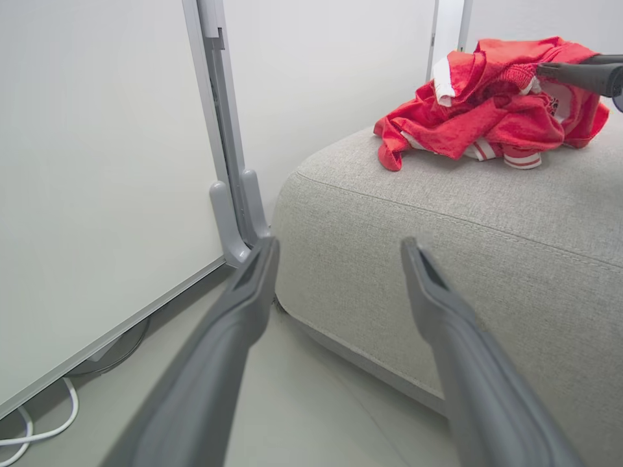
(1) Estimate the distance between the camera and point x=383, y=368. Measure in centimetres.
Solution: 42.0 cm.
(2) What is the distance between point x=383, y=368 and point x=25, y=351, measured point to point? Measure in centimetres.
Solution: Approximately 48.1 cm.
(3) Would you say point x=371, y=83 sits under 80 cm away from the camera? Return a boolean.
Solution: False
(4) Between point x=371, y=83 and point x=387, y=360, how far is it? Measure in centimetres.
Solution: Roughly 88.1 cm.
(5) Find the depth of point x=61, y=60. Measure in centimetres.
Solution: Approximately 39.5 cm.
